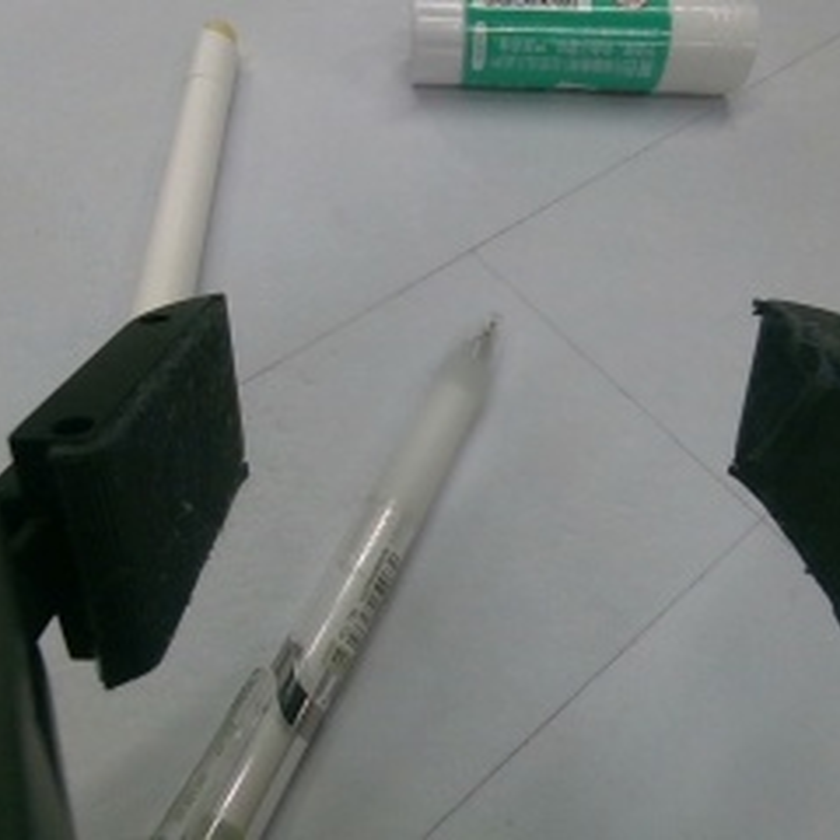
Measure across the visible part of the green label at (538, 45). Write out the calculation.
Physical span: about 5.6 cm
Opposite edges: (467, 45), (670, 45)
Span in pixels = 670 - 467 = 203 px
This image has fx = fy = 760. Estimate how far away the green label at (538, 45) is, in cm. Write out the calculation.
Distance from the camera = focal length * physical span / span in pixels = 760 * 5.6 / 203 = 21.0 cm
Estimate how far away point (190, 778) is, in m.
0.125
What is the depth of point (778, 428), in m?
0.098
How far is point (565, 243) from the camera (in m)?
0.194
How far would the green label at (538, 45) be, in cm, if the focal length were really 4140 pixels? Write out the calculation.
Distance from the camera = focal length * physical span / span in pixels = 4140 * 5.6 / 203 = 114.2 cm
